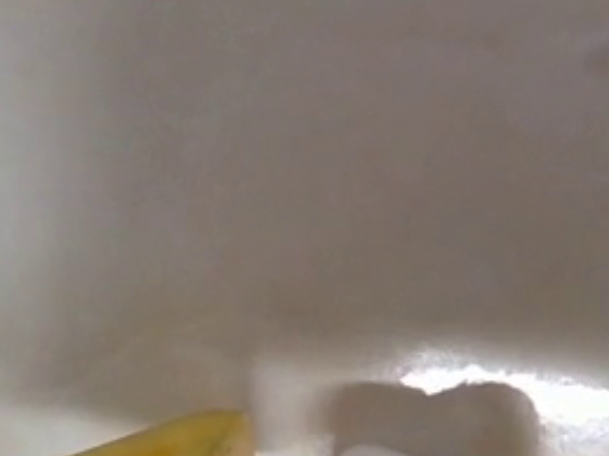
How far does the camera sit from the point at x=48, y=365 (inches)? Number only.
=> 4.2
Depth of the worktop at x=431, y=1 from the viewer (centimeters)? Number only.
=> 7.8
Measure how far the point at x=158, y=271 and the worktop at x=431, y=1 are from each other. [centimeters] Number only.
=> 3.9
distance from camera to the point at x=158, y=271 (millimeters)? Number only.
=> 97
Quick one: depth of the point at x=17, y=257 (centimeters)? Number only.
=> 10.0
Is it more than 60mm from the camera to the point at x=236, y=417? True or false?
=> true
